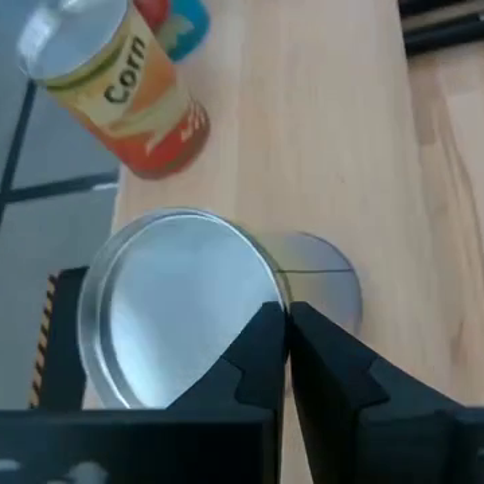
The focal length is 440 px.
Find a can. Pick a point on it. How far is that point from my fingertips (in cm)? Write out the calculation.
Where the fingertips would meet: at (285, 323), depth ≈ 11.0 cm
Can: at (93, 55), depth ≈ 19.1 cm
Ahead = object depth - fingertip depth = 19.1 - 11.0 = 8.1 cm
Right of the fingertips ≈ -7.7 cm
Down from the fingertips ≈ -10.3 cm
Distance = √(ahead² + right² + down²) = √(8.1² + (-7.7)² + (-10.3)²) = 15.2 cm
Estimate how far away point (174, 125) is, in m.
0.246
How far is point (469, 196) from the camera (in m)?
0.351
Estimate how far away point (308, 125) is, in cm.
24.9
